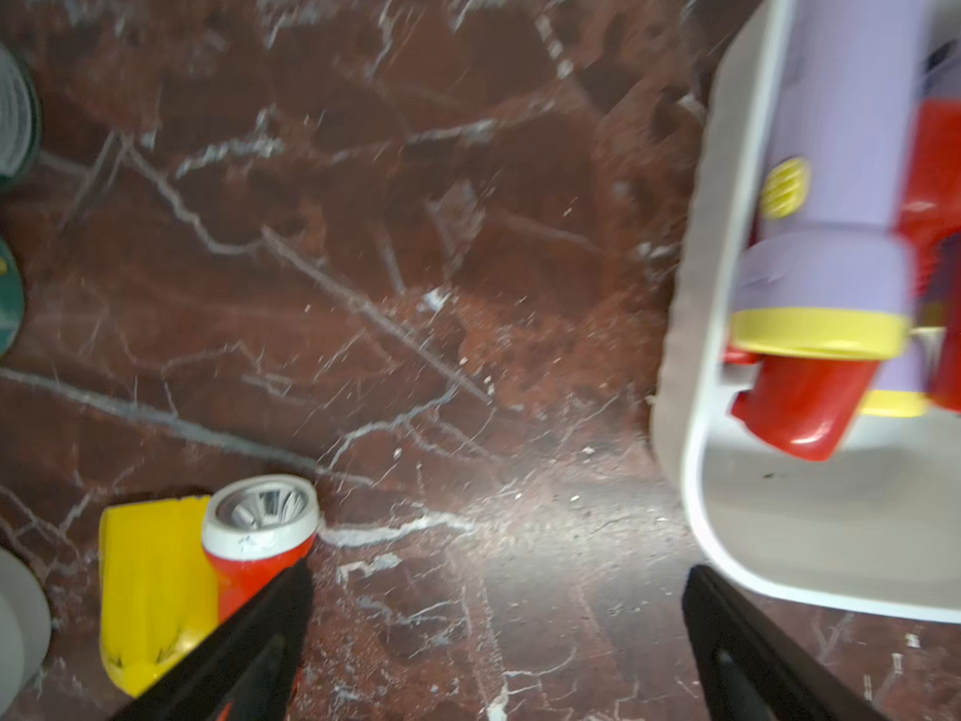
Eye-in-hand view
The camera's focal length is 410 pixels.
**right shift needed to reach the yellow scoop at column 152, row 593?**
no

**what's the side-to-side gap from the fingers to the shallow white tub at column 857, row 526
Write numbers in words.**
seven inches to the right

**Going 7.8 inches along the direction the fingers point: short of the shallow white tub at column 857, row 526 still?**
no

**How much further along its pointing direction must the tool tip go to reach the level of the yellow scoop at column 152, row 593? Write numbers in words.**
three inches

